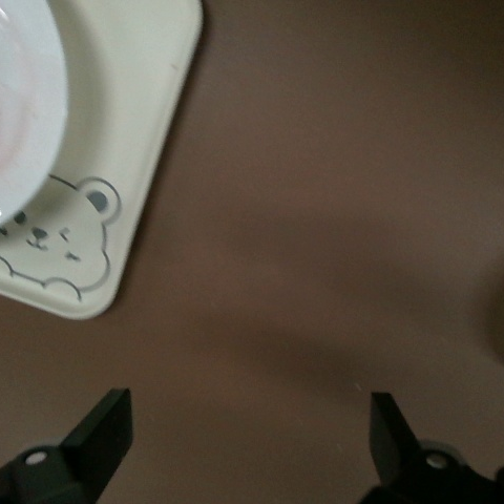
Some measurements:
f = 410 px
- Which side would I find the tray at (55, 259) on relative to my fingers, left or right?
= left
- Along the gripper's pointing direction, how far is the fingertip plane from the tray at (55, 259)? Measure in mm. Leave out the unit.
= 158
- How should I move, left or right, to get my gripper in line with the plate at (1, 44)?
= left
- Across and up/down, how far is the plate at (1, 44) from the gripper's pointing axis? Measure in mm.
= left by 177, up by 187
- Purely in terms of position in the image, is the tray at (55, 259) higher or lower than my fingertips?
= higher
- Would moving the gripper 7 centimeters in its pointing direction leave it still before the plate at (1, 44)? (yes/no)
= yes
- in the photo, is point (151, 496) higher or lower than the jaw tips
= lower
